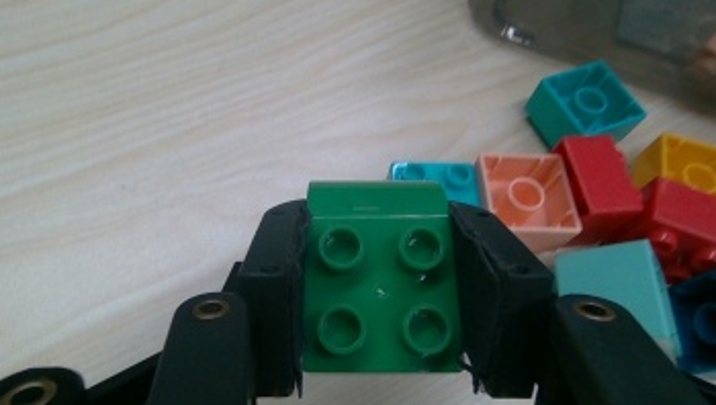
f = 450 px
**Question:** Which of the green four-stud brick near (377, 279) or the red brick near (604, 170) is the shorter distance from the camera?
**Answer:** It looks like the green four-stud brick is nearer.

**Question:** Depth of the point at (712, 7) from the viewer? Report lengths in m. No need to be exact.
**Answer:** 0.25 m, roughly.

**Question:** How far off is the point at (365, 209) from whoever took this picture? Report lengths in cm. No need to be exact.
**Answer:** I'd estimate 10 cm.

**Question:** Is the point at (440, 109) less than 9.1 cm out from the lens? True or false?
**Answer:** false

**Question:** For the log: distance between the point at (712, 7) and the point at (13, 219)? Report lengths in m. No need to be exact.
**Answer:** Somewhere around 0.36 m.

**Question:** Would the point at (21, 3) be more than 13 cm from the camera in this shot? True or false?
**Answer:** true

